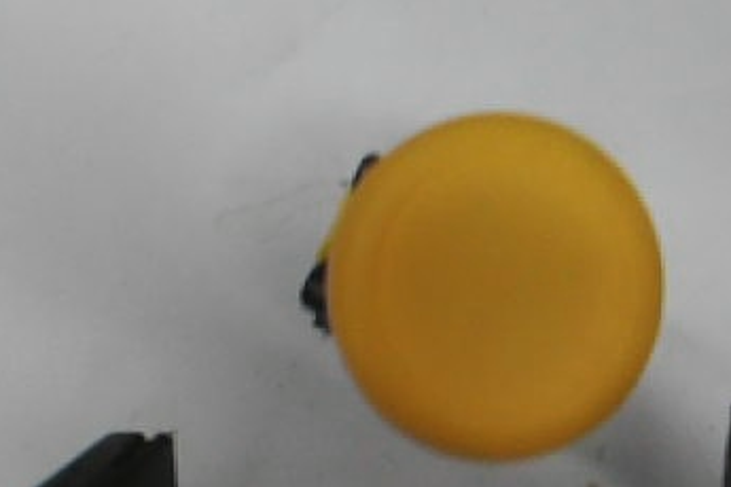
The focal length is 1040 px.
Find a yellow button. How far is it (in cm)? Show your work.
Location: (494, 259)
Edges: (494, 115), (494, 458)
Apparent size = 458 - 115 = 343 px
Actual size ≈ 3.9 cm
Distance = focal length · actual size / apparent size = 1040 · 3.9 / 343 = 11.8 cm
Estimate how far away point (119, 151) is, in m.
0.190
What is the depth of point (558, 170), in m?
0.119
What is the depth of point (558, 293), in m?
0.118
